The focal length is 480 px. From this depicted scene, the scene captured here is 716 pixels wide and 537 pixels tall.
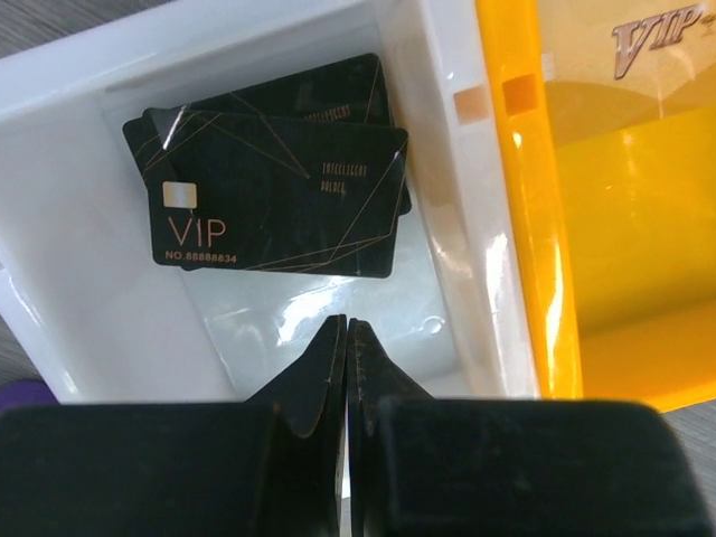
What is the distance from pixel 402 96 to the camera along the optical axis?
0.154 metres

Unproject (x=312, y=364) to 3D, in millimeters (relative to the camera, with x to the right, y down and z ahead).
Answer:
(-10, 20, 103)

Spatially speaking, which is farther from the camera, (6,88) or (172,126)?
(172,126)

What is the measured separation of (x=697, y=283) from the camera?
0.204 m

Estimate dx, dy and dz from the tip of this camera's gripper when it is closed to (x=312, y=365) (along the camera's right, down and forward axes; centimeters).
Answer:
(-0.5, 0.2, -4.6)

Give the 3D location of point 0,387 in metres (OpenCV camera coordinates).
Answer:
(-0.158, 0.053, 0.209)

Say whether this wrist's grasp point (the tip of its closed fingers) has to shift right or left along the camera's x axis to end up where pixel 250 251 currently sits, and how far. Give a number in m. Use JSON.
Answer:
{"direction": "left", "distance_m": 0.034}

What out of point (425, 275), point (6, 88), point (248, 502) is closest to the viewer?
point (248, 502)

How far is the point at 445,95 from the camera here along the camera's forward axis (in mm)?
99

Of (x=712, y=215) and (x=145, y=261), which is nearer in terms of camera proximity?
(x=145, y=261)

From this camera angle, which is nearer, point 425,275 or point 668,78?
point 668,78

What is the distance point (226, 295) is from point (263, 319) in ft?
0.059

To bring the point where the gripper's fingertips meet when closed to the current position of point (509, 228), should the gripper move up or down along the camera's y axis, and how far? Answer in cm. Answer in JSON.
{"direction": "up", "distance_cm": 2.8}

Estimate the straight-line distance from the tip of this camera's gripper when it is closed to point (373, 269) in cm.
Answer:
3.4

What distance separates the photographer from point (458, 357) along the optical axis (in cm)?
21.1

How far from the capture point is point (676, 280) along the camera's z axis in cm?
20.3

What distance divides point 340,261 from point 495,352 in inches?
2.69

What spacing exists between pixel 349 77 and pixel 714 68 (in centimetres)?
11.9

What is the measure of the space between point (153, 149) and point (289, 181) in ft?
0.147

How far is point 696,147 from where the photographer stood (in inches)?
7.15

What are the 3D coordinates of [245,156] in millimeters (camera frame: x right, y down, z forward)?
(-37, -37, 159)

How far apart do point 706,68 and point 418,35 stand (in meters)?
0.117

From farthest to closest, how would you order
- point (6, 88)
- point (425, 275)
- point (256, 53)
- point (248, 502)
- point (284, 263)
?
1. point (425, 275)
2. point (284, 263)
3. point (256, 53)
4. point (6, 88)
5. point (248, 502)

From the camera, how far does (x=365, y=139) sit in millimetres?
158

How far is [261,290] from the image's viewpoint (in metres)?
0.195

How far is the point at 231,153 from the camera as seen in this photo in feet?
0.519
